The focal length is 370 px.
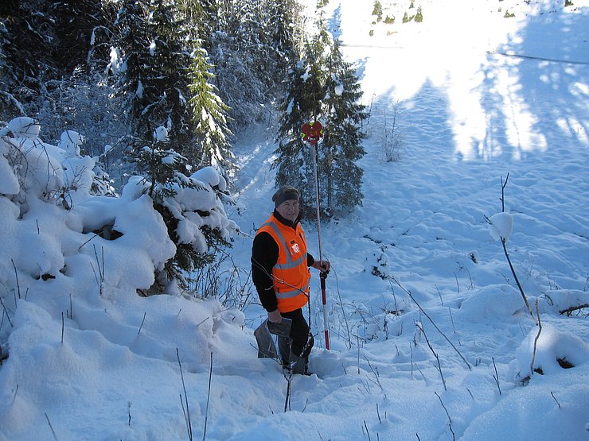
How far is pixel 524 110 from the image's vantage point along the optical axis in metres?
16.6

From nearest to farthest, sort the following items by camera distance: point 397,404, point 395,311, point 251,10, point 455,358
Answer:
point 397,404 < point 455,358 < point 395,311 < point 251,10

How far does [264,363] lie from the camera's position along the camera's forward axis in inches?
141

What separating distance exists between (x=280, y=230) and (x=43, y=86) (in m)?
14.8

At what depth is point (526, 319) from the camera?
4.35 metres

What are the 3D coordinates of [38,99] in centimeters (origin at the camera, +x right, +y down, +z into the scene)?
(-969, -458, 1385)

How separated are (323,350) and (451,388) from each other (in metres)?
1.66

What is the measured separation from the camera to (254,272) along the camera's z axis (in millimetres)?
3350

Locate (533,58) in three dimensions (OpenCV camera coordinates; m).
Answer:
(13.01, -8.83, 19.91)

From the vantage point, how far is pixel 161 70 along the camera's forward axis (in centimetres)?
1205

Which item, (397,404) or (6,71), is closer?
(397,404)

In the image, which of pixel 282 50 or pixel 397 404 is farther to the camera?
pixel 282 50

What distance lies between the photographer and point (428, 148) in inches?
612

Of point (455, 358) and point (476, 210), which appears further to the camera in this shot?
point (476, 210)

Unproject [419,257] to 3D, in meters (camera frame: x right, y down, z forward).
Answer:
(3.57, 1.04, 10.42)

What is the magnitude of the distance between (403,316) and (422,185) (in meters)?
9.34

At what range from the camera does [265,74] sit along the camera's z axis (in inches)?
784

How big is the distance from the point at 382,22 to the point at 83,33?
22.3 metres

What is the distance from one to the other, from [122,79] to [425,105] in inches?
553

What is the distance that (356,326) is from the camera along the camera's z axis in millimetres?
5914

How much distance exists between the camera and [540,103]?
16.8 m

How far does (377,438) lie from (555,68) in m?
23.0

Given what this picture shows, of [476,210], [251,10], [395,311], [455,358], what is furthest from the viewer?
[251,10]
